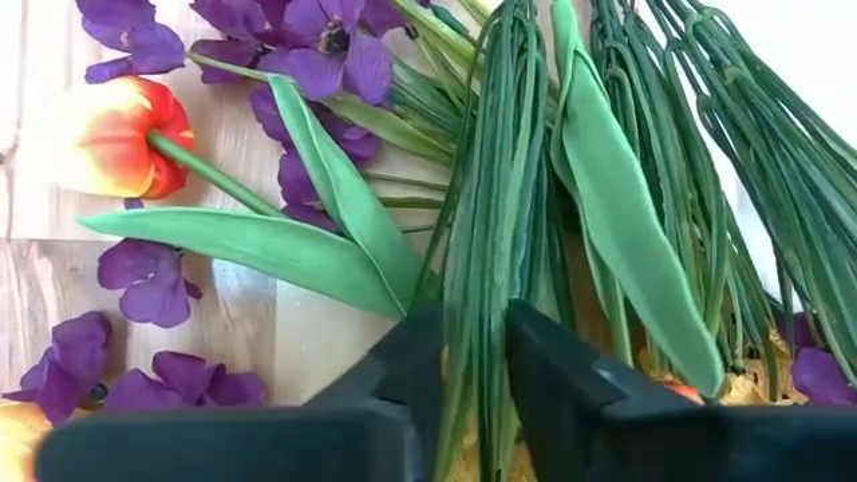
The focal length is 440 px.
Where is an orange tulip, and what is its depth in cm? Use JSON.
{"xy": [99, 159], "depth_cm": 10.7}
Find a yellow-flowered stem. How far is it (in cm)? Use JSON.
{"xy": [168, 147], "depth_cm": 11.5}
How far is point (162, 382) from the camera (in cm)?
12.4
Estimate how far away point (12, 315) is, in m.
0.13
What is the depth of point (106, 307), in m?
0.13
